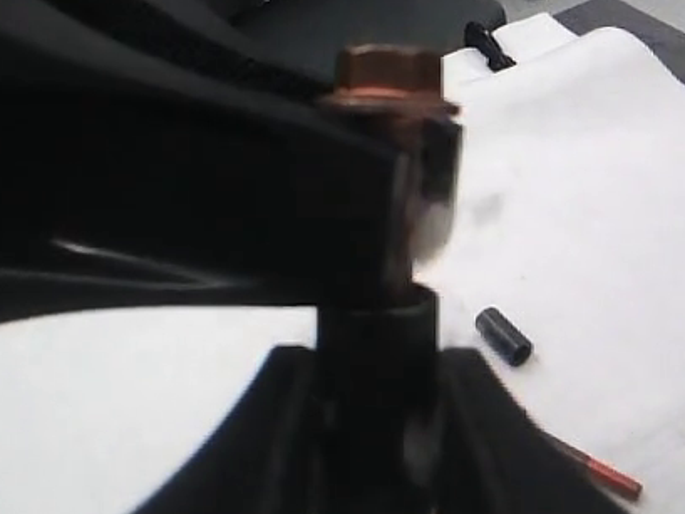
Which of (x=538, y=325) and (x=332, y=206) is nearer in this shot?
(x=332, y=206)

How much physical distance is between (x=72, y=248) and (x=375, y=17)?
55.61 inches

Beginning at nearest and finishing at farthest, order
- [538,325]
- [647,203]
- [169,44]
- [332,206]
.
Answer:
[332,206] < [169,44] < [538,325] < [647,203]

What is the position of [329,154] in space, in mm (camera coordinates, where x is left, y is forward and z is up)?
(2, 102, 13)

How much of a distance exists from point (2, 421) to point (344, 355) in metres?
0.470

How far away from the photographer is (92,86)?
0.341ft

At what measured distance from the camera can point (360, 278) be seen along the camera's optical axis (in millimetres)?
105

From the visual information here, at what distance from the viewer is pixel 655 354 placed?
0.462m

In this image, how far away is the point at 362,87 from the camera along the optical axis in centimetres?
10.8

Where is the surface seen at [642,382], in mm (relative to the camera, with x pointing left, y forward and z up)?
(-164, 451, -68)

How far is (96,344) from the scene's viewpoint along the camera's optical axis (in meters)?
0.554

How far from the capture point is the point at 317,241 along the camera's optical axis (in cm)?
10.5

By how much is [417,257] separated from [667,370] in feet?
1.246

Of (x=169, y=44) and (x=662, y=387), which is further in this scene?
(x=662, y=387)

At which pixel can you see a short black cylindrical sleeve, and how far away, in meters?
(372,469), 0.111 meters

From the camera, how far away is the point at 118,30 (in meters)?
0.150

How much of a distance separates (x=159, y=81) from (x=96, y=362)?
0.466 metres

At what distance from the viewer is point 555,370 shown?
0.467 meters
